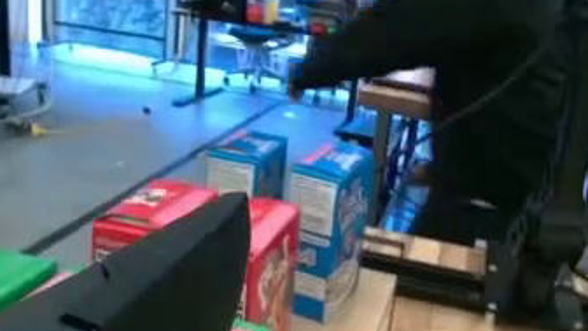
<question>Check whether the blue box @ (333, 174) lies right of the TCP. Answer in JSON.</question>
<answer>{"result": false}</answer>
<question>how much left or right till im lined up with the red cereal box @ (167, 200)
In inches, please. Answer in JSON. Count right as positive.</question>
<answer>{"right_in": -4.9}</answer>
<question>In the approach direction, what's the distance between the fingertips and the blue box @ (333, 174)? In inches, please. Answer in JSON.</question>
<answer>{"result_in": 11.1}</answer>
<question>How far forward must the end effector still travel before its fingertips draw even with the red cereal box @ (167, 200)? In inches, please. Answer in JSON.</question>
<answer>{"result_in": 7.6}</answer>
